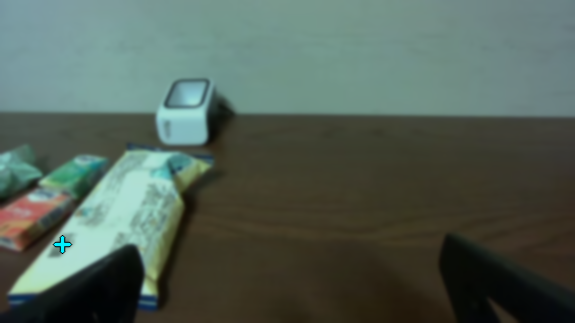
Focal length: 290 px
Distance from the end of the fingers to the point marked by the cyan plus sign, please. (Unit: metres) 0.287 m
